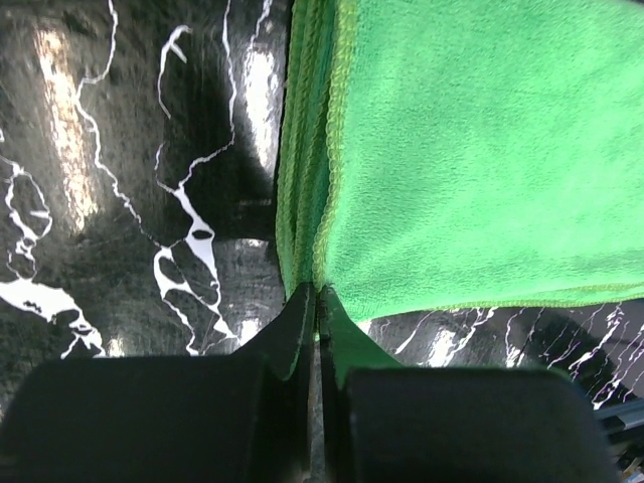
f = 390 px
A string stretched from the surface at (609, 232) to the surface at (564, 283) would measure 4 centimeters.
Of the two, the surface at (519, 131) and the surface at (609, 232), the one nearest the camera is the surface at (519, 131).
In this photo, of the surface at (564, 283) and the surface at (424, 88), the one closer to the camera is the surface at (424, 88).
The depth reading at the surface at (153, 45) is 12 centimeters.
